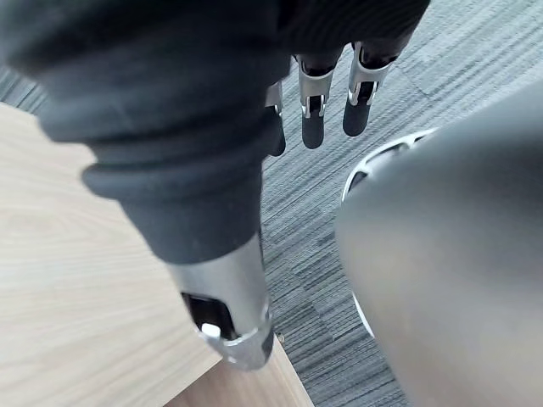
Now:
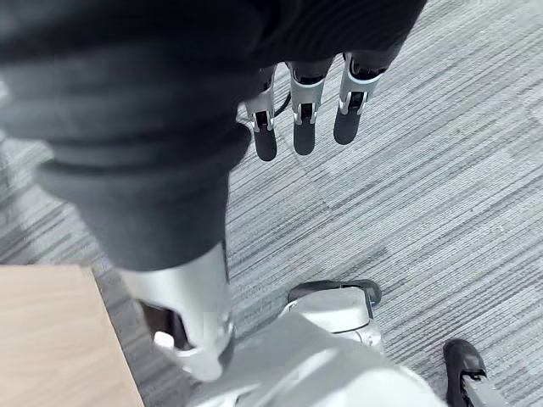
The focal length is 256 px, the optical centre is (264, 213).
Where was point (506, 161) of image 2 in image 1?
out of view
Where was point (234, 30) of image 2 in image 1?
on the gripper
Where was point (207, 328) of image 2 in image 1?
on the gripper
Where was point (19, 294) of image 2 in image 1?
hidden
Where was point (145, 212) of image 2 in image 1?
on the gripper
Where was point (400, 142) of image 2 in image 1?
[500, 20]
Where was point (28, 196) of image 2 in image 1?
hidden
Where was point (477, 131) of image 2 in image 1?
out of view
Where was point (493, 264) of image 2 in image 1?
out of view
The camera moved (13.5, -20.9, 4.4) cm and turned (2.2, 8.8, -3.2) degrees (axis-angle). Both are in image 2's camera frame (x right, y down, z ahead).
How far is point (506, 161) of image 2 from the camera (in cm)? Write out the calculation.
Same point in image 1: out of view, so can't triangulate
Depth by eye ≈ 53.7 cm
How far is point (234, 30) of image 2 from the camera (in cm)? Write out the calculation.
Same point in image 1: it moves with the camera, so can't triangulate
Depth by eye ≈ 4.4 cm
